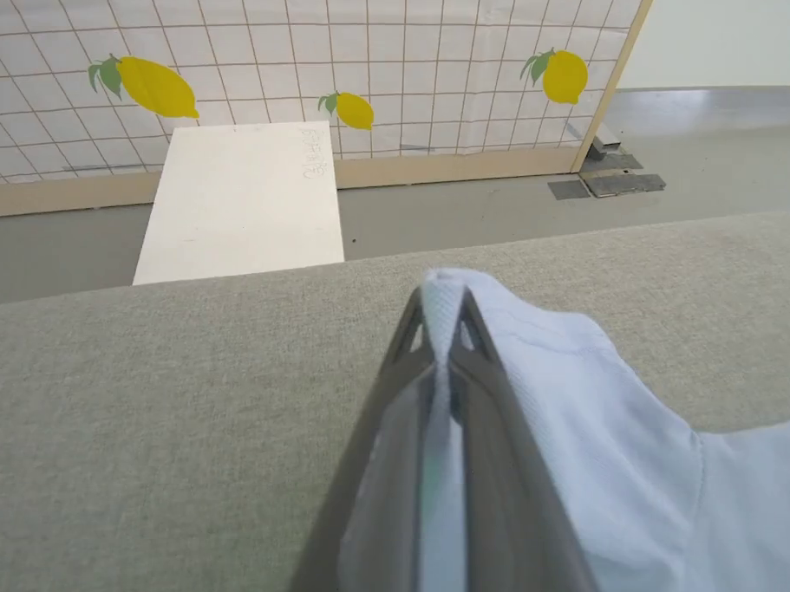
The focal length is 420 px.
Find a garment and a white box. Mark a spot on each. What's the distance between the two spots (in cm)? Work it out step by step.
Garment: at (739, 491), depth ≈ 14.4 cm
White box: at (240, 199), depth ≈ 53.1 cm
Difference across the image ≈ 38.0 cm
Depth difference = 53.1 - 14.4 = 38.7 cm
Straight-line distance = √(difference across the image² + depth difference²) = √(38.0² + 38.7²) = 54.2 cm
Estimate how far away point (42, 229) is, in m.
0.66
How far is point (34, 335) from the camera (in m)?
0.18
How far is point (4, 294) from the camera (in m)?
0.58
